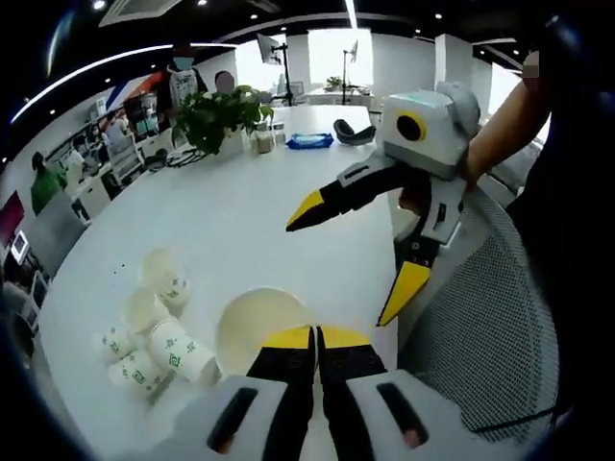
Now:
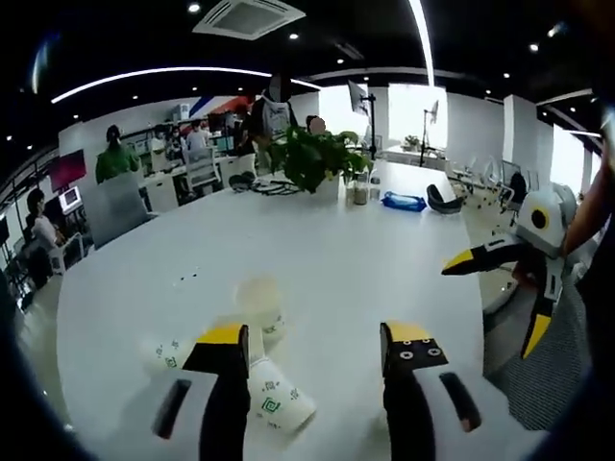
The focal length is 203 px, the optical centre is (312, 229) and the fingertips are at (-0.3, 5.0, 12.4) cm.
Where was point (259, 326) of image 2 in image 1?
[155, 293]
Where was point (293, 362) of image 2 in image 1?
[197, 318]
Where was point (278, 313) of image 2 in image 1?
[173, 278]
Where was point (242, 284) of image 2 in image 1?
[145, 259]
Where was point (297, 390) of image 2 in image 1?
[194, 343]
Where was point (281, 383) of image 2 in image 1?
[179, 339]
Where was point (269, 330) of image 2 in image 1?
[173, 295]
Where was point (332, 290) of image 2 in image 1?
[230, 243]
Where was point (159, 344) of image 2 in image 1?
[104, 334]
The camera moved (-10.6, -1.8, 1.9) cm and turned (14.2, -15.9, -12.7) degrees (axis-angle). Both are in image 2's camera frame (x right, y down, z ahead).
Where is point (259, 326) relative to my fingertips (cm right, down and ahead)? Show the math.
Match in image 1: (155, 293)
Lens distortion: too large to triangulate
Depth ≈ 24.3 cm
Right of the camera ≈ -7.0 cm
Down from the camera ≈ 12.9 cm
From the fingertips = (right, down, depth) - fingertips = (-7.0, 12.9, 24.3) - (-0.3, 5.0, 12.4) = (-6.7, 7.9, 11.9) cm
Would closing now pinch that exact spot? no
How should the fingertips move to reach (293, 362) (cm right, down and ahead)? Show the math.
Match in image 1: (197, 318)
Lens distortion: too large to triangulate
Depth ≈ 24.2 cm
Right of the camera ≈ -2.7 cm
Down from the camera ≈ 18.8 cm
From the fingertips = (right, down, depth) - fingertips = (-2.7, 18.8, 24.2) - (-0.3, 5.0, 12.4) = (-2.4, 13.8, 11.8) cm
Would closing now pinch that exact spot? no
